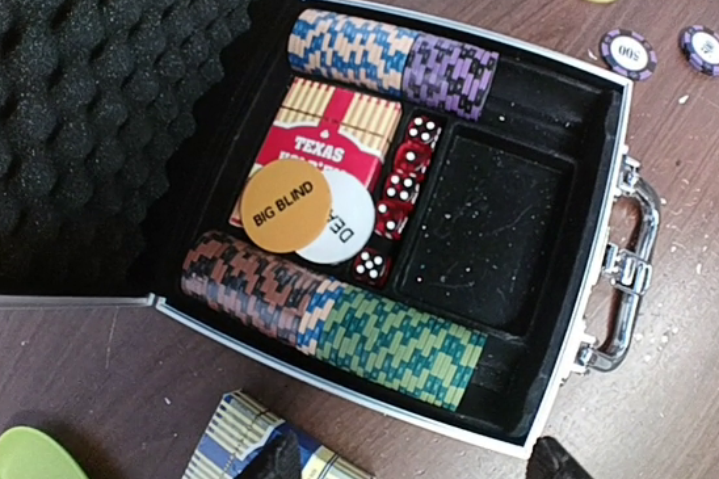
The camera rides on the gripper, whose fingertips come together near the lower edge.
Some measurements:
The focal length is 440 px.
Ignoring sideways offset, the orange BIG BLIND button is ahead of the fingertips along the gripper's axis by 136 millimetres.
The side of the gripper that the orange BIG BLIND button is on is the left.
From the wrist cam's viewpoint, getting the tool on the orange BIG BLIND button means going up.
